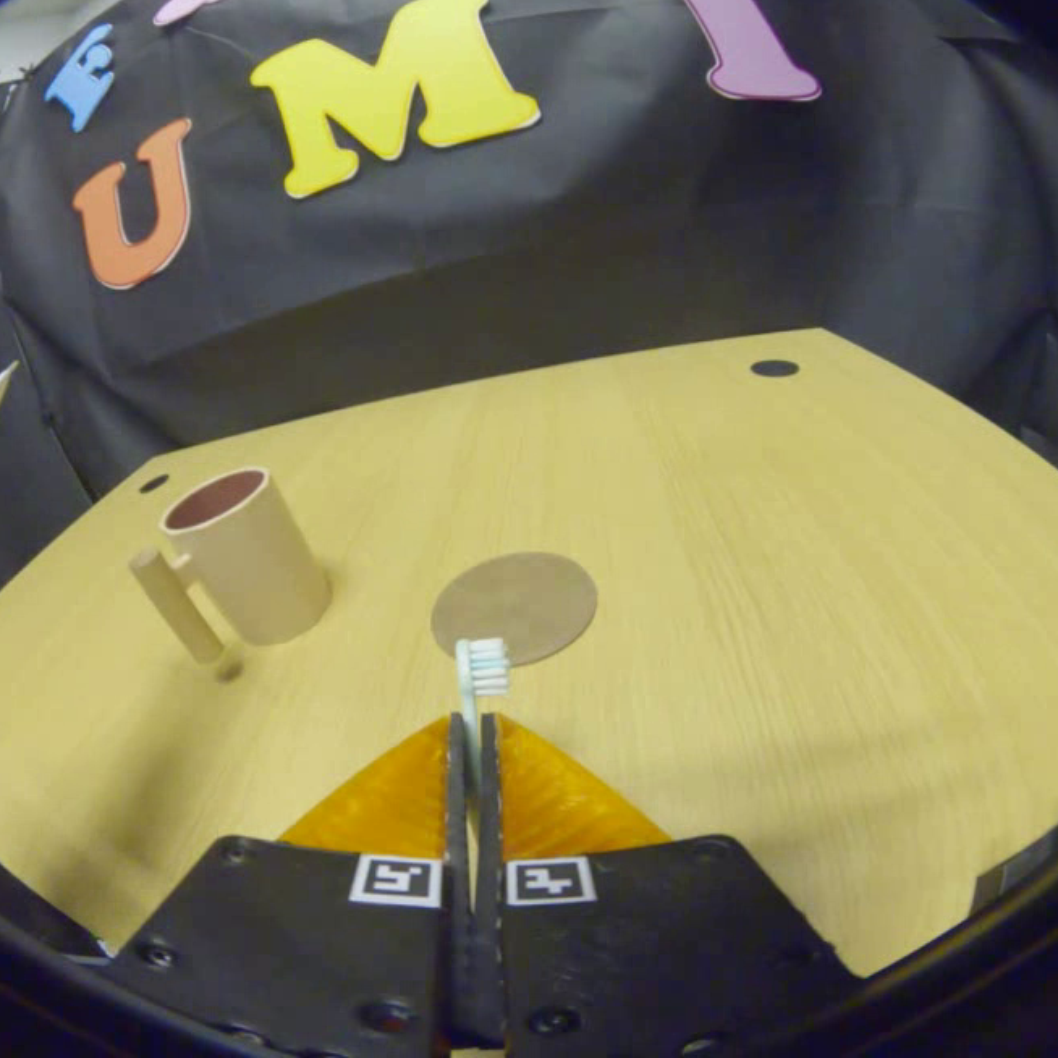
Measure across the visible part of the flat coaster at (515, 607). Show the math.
Physical size ≈ 9.5 cm
Opposite edges: (432, 609), (596, 609)
Size in pixels = 596 − 432 = 164 px
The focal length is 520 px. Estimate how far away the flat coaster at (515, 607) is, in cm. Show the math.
Distance = focal length × physical size / size in pixels = 520 × 9.5 / 164 = 30.1 cm
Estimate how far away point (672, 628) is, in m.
0.240
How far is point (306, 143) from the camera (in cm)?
53.6
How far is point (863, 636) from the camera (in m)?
0.192
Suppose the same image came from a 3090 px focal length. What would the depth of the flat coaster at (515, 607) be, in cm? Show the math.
Distance = focal length × physical size / size in pixels = 3090 × 9.5 / 164 = 179.0 cm
